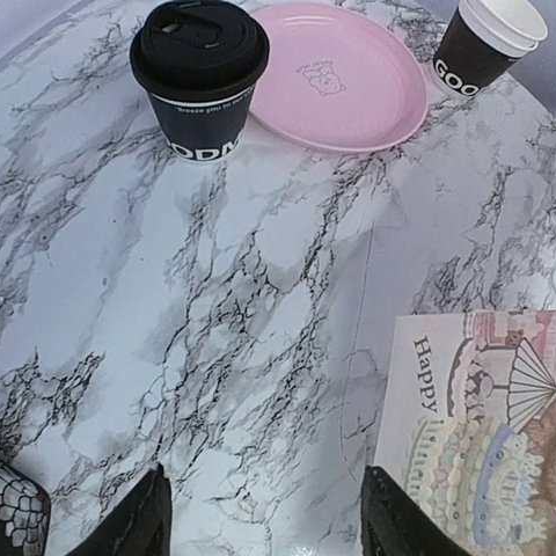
### Are the gripper fingertips closer than 50 cm to the black coffee cup at (199, 52)? (Y/N)
Y.

### For the hand to aim right at the pink plate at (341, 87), up or down according to its camera?
Move up in the image.

### What side-to-side motion aligns the claw with the pink plate in centimeters?
Around 7.5 cm right.

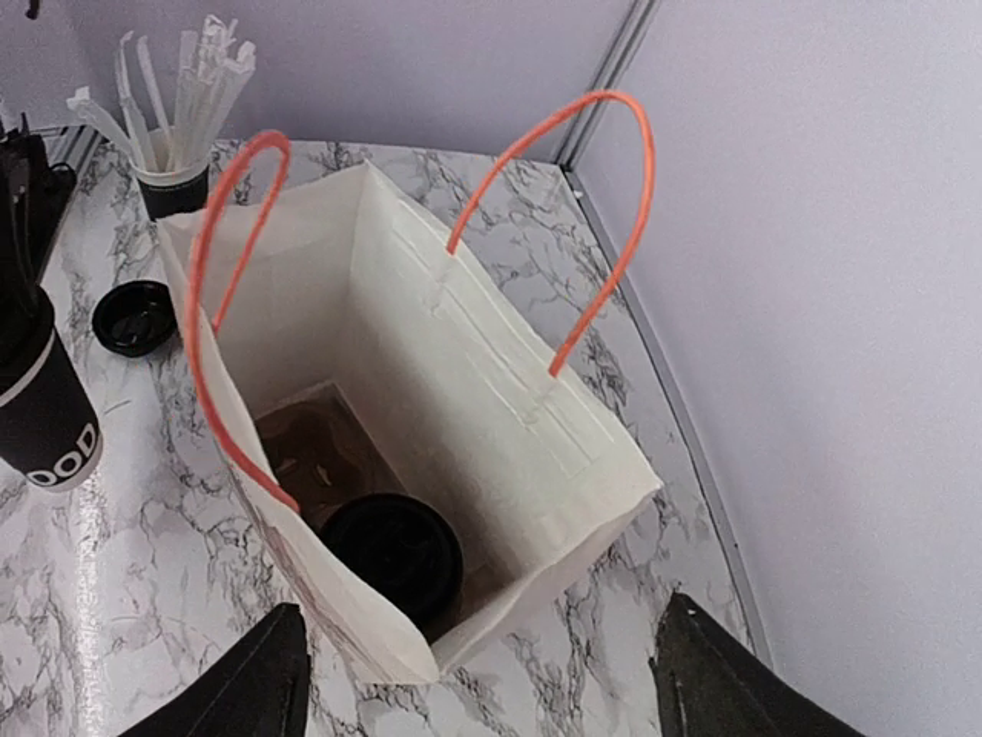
### Are the gripper fingertips closer than 18 cm to the white paper bag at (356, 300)? (Y/N)
N.

